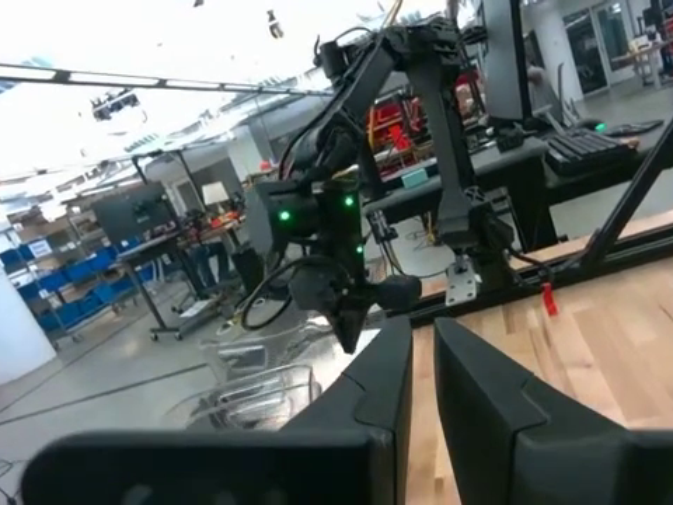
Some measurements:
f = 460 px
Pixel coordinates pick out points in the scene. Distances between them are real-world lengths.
So how far is the point at (198, 364) from the point at (60, 236)? -> about 2.78 metres
How far does the point at (572, 272) lie from the point of view of this shot? -> about 0.62 metres
Where along the depth axis is the point at (290, 206), counting from the camera? -> about 0.49 metres
